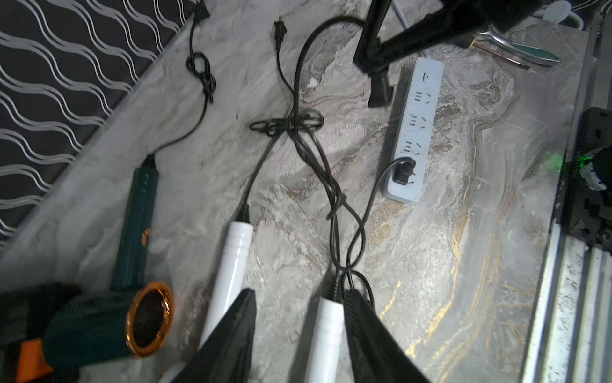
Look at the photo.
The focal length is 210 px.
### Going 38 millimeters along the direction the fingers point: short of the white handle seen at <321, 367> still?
Yes.

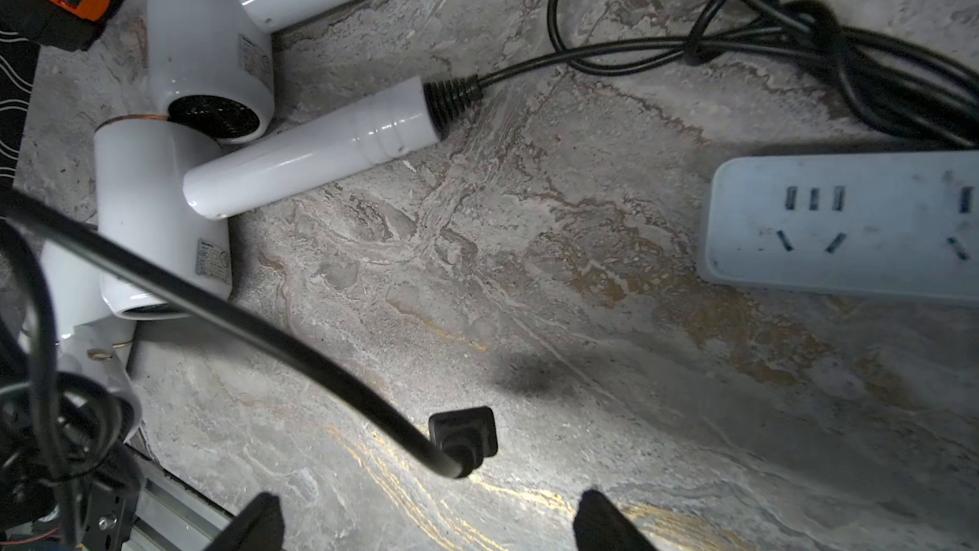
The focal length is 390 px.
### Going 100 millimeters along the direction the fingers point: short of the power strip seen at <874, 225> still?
No.

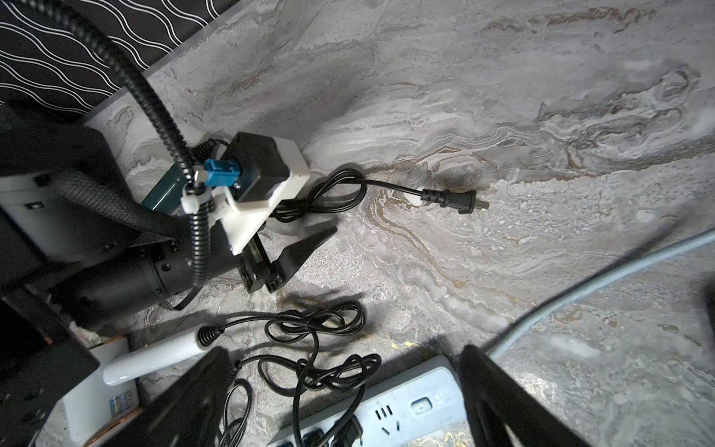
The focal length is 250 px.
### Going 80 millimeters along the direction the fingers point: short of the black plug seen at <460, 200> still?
Yes.

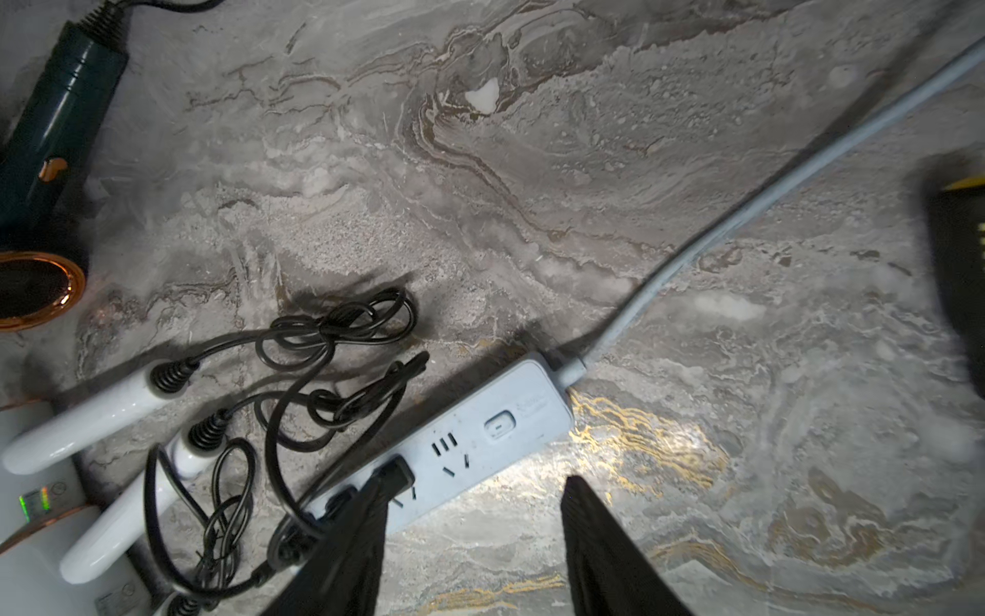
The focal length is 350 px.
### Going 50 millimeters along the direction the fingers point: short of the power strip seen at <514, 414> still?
Yes.

